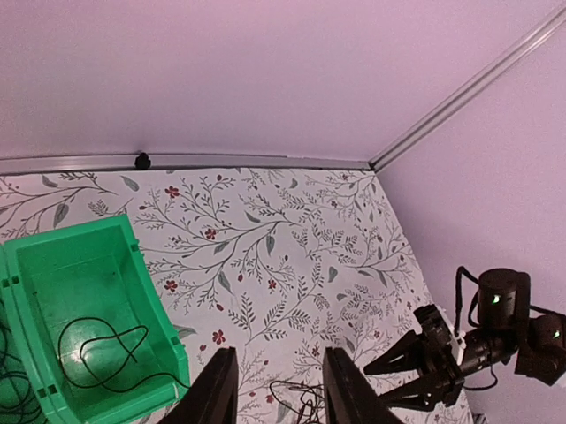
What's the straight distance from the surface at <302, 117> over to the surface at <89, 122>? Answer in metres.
approx. 0.316 metres
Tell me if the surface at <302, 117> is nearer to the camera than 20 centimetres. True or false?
false
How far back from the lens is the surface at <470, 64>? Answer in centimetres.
approx. 46.6 centimetres
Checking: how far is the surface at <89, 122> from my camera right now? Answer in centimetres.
approx. 30.3 centimetres
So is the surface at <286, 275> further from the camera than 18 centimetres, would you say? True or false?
true
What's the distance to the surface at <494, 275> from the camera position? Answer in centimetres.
approx. 30.2 centimetres
